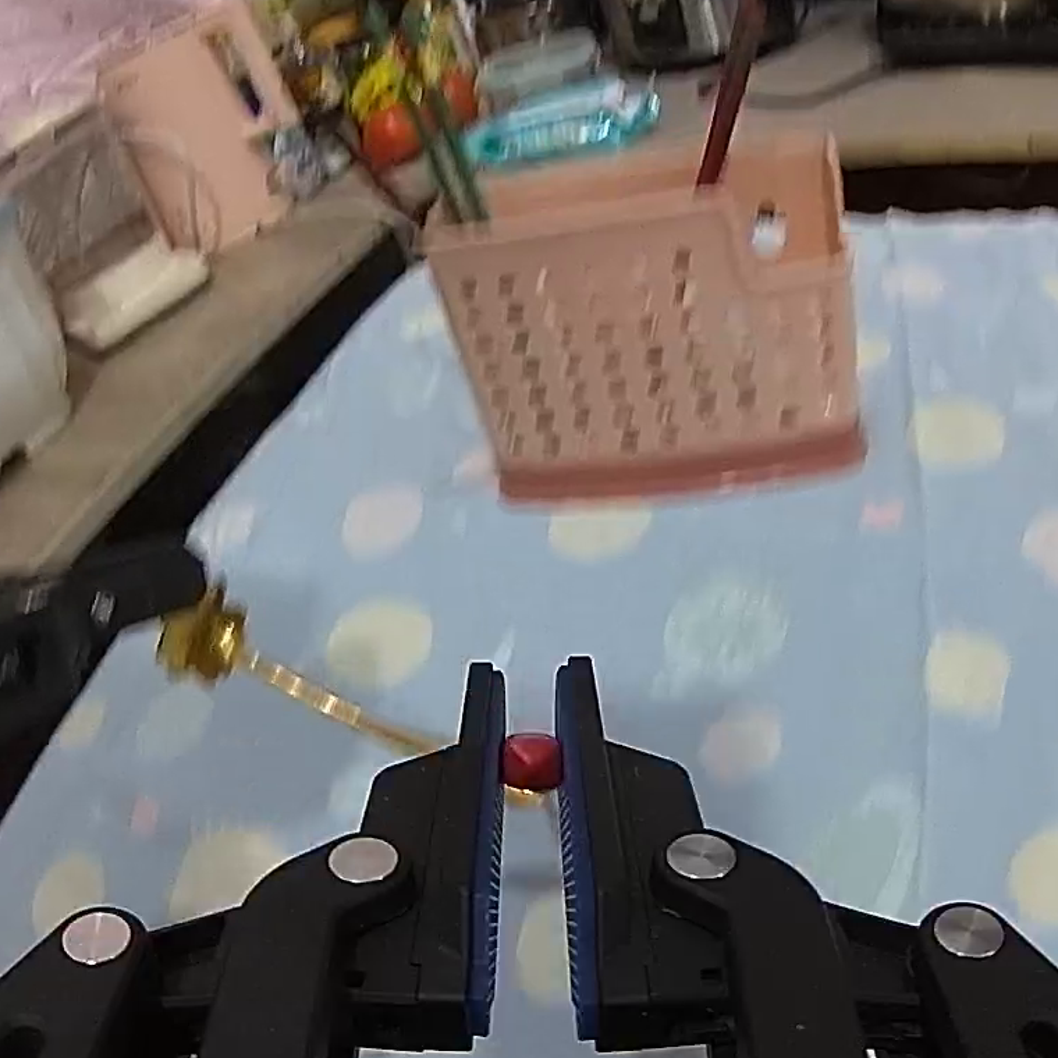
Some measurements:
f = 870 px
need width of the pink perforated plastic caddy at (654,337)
17.9 cm.
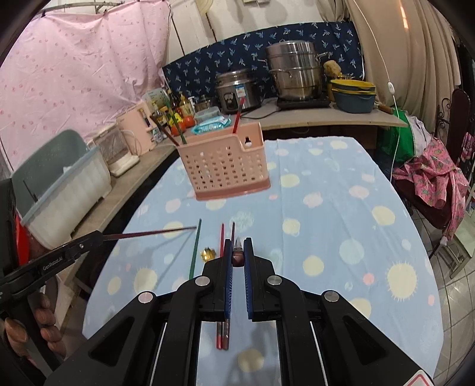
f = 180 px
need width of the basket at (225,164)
18.1 cm.
